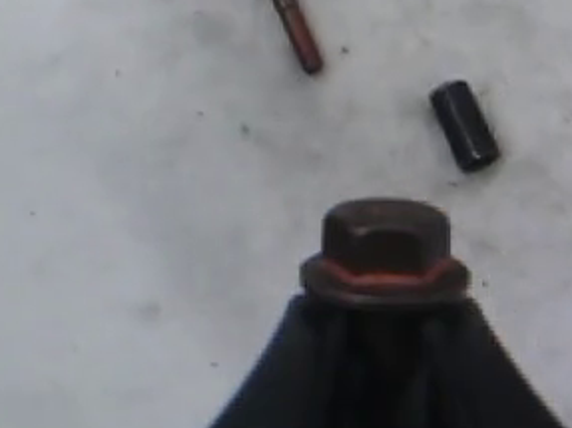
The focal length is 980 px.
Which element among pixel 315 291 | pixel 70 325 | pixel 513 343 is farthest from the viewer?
pixel 70 325

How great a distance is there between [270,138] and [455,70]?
0.08 metres

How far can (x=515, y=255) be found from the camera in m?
0.39

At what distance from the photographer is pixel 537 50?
1.320 feet

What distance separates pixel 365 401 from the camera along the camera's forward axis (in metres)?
0.11

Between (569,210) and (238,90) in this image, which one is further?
(238,90)

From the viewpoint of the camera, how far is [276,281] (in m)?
0.40

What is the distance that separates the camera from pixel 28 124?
0.44 meters

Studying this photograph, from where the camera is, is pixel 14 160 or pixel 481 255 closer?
pixel 481 255

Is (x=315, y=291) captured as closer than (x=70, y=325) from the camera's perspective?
Yes

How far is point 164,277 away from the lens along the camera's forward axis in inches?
16.17

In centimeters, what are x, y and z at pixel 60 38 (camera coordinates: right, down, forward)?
(-10.0, -7.9, 44.6)

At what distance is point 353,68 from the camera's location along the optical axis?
1.365ft

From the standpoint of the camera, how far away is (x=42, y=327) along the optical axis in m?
0.42

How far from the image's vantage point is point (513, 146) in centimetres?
39.5

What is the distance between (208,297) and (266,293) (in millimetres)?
24

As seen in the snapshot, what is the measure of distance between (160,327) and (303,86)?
0.376ft

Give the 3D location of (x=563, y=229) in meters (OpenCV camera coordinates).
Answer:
(0.110, 0.007, 0.383)

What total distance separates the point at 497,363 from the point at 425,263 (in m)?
0.02

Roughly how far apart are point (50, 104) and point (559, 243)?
0.741 ft

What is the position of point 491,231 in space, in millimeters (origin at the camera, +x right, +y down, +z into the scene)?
(82, 8, 389)

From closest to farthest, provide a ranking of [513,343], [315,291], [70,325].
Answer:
[315,291]
[513,343]
[70,325]
